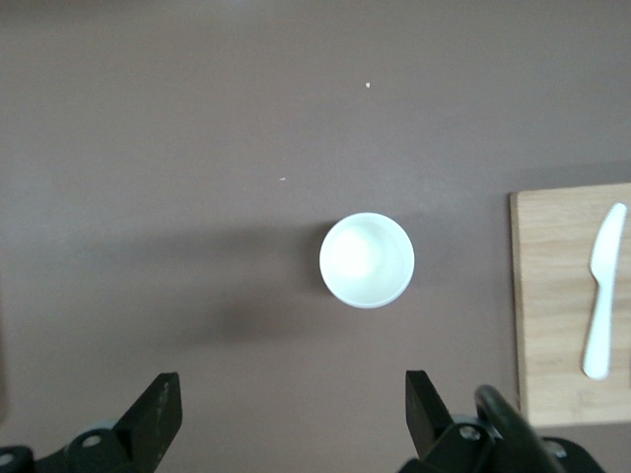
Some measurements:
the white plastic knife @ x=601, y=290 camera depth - 36.9 cm
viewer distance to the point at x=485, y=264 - 38.6 cm
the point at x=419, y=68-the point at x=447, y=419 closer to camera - The point at x=447, y=419
